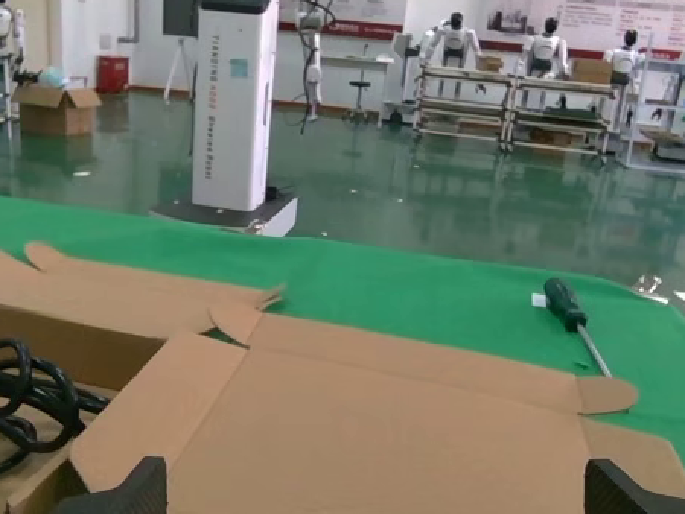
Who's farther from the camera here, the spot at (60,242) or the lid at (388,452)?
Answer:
spot at (60,242)
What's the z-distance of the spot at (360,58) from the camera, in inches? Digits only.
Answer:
251.0
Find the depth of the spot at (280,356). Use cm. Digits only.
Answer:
48.9
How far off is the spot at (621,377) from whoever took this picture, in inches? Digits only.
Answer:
22.2
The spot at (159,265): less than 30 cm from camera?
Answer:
no
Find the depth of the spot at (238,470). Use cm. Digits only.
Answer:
34.4
